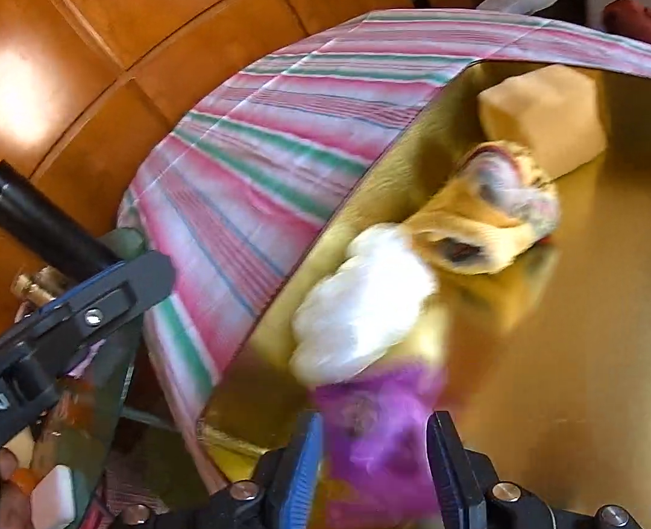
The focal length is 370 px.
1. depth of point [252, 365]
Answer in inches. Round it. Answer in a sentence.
The range from the camera to point [252, 365] is 6 inches.
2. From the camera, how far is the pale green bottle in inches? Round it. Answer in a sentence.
This image doesn't seem to have a pale green bottle in it.
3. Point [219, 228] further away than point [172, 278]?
Yes
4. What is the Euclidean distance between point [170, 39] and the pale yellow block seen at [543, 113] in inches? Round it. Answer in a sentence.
A straight line from point [170, 39] to the pale yellow block seen at [543, 113] would be 29 inches long.
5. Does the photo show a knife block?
No
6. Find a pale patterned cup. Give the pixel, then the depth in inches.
This image doesn't seem to have a pale patterned cup in it.
